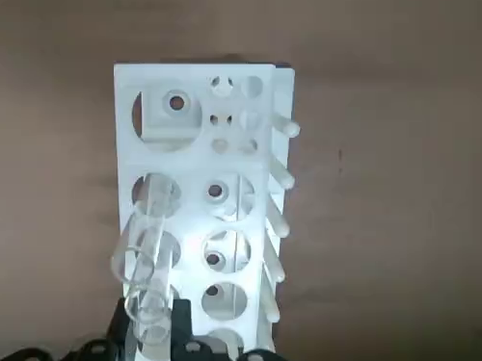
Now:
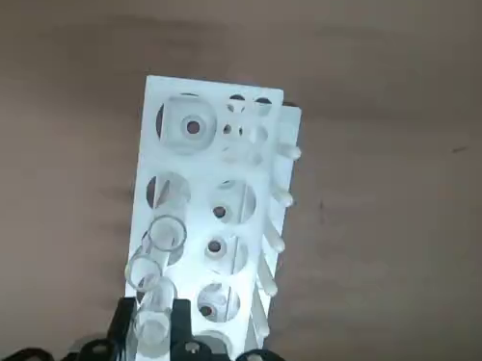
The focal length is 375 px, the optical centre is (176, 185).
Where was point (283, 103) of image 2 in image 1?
[276, 68]
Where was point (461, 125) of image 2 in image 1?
out of view
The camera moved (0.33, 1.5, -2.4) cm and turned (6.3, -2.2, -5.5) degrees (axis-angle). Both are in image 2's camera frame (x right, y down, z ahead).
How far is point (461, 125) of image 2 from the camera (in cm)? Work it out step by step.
In image 1: out of view, so can't triangulate
Depth by eye: about 26.6 cm
